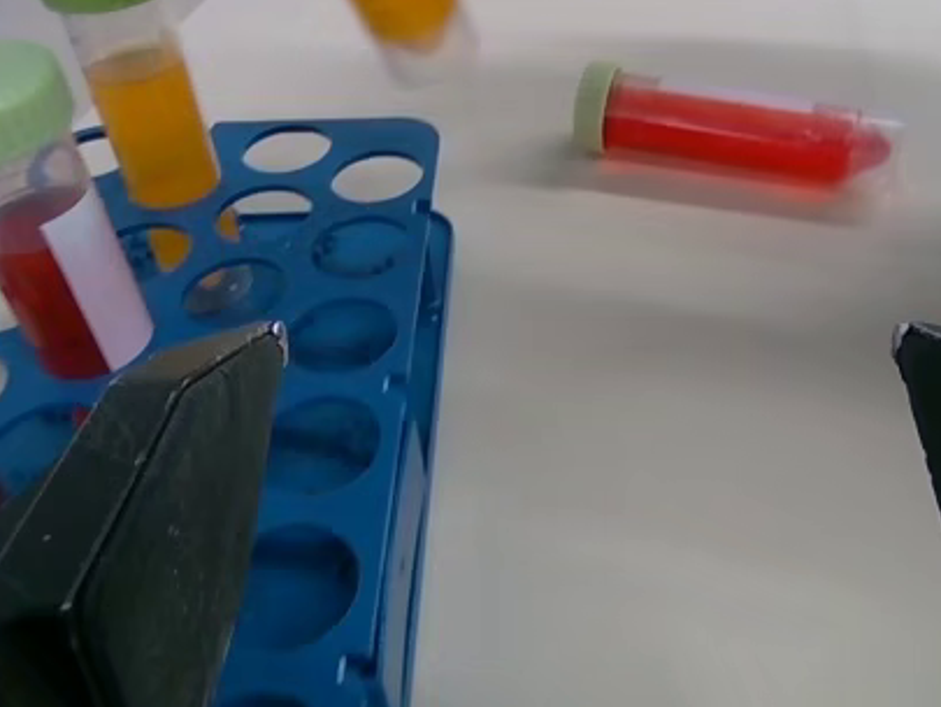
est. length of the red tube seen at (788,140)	11.5cm.
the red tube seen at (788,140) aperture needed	2.7cm.
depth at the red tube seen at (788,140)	32.7cm.
